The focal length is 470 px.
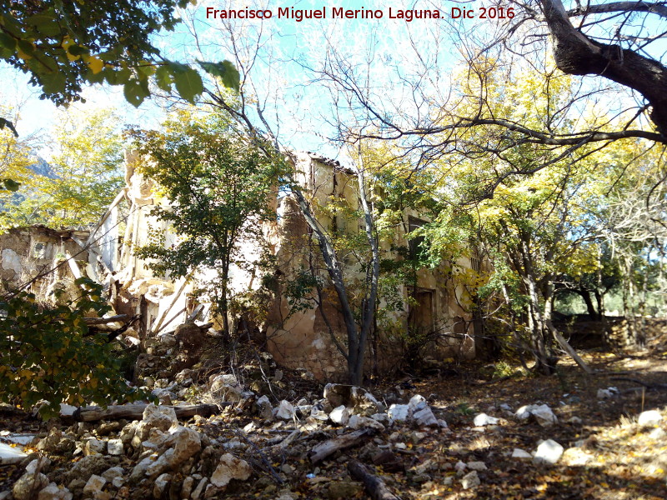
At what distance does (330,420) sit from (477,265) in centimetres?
865

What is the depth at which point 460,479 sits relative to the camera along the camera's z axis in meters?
3.95

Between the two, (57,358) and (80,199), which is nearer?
(57,358)

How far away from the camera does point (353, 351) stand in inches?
343

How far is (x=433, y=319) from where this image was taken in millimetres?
12328

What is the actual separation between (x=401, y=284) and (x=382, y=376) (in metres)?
2.17

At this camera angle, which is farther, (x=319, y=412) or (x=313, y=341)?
(x=313, y=341)

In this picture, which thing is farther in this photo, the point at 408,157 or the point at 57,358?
the point at 408,157

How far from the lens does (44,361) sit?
10.3 feet

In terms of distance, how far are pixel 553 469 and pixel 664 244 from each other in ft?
24.2

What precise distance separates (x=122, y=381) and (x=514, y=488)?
121 inches

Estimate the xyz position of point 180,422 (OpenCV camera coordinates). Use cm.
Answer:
(-199, 224, 609)

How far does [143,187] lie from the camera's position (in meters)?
12.3

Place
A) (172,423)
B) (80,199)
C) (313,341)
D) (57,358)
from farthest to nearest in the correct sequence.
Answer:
(80,199) > (313,341) > (172,423) > (57,358)

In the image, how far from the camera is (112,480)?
4.02 meters

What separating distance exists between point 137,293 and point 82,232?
8799 millimetres

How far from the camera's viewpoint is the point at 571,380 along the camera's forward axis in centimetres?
778

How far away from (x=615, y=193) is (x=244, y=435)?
31.4 ft

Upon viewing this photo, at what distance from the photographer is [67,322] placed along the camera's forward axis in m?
3.19

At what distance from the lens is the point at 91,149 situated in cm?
1877

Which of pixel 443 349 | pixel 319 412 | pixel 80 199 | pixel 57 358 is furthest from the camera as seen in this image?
pixel 80 199

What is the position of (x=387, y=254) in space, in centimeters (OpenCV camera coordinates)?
(127, 11, 1104)

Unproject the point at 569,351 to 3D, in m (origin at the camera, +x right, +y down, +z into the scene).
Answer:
(4.54, 1.95, 9.05)
